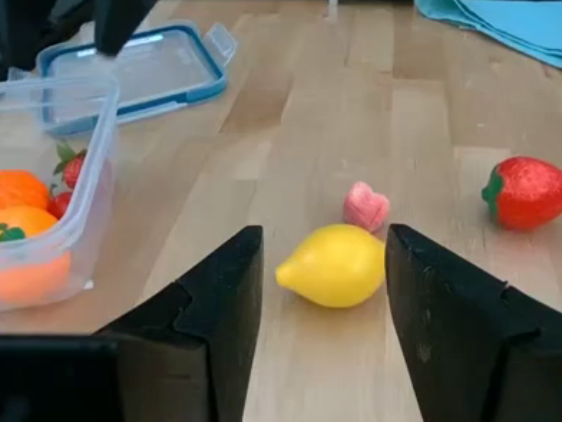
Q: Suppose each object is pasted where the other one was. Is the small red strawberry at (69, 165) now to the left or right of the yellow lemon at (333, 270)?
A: right
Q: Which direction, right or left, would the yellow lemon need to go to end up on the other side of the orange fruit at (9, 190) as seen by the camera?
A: left
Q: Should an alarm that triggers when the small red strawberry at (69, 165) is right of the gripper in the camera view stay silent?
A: yes
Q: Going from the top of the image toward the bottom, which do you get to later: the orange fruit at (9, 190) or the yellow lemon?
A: the yellow lemon
